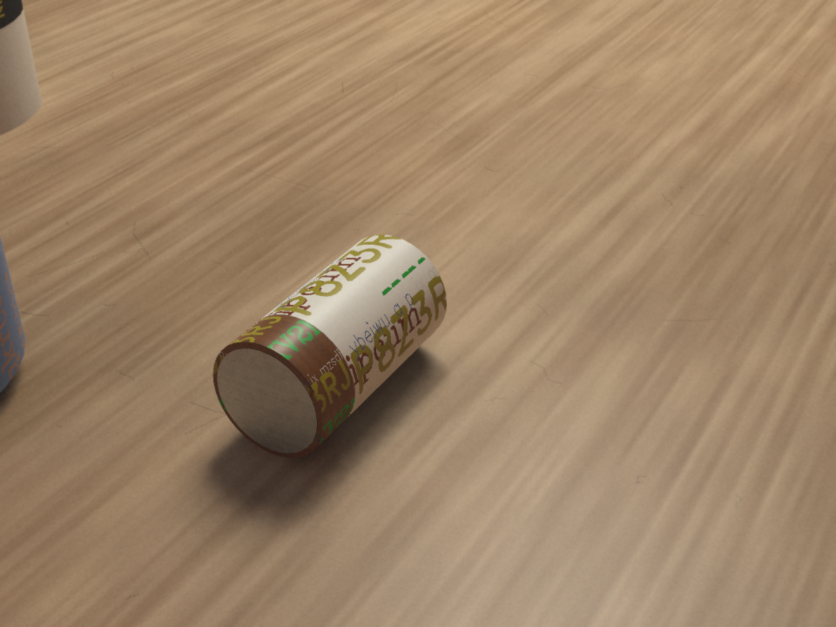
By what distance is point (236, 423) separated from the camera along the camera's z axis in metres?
0.29

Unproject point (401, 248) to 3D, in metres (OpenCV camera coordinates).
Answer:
(-0.005, -0.017, 0.307)

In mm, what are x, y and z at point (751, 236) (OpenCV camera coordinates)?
(110, -25, 376)

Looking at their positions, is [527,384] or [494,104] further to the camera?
[494,104]

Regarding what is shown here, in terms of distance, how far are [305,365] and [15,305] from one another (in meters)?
0.10

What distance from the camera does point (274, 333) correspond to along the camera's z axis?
0.27 metres

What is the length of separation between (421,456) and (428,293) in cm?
4.6

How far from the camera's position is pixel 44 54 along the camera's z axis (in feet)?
1.76

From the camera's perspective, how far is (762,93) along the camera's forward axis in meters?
0.48

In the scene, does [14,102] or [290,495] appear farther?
[14,102]

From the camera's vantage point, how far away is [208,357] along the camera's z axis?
1.056 feet

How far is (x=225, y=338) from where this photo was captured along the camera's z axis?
33.0 cm

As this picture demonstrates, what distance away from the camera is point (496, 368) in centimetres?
31.5

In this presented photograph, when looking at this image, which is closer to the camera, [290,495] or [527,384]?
[290,495]

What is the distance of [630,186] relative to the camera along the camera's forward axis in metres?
0.41

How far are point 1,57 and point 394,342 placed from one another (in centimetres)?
24.7

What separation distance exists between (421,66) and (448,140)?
3.27 inches
